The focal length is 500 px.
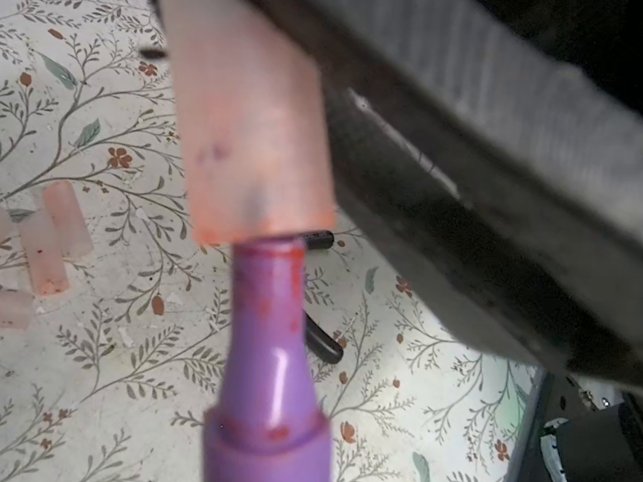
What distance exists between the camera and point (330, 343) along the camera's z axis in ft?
1.001

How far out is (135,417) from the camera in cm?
21.9

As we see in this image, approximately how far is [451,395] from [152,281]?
229 mm

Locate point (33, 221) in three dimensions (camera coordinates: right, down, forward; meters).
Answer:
(-0.137, -0.009, 0.223)

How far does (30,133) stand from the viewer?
0.256 metres

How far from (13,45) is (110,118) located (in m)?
0.068

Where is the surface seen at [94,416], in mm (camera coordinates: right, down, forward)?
(-99, 72, 208)

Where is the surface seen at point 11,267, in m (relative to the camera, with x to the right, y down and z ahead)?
(-0.143, 0.011, 0.215)

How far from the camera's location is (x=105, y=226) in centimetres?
25.8

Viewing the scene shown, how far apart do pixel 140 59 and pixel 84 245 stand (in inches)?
6.52

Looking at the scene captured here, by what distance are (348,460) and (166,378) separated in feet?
0.375

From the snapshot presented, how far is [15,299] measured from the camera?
197 millimetres

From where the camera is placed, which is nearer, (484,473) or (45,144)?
(45,144)

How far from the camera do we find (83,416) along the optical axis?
0.671ft

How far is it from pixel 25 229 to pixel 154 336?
3.08 inches

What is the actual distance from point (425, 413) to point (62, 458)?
0.767 ft

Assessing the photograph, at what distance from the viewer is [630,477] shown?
1.147 ft

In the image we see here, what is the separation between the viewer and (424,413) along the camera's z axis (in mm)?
347

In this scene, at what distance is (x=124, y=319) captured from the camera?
0.239 metres
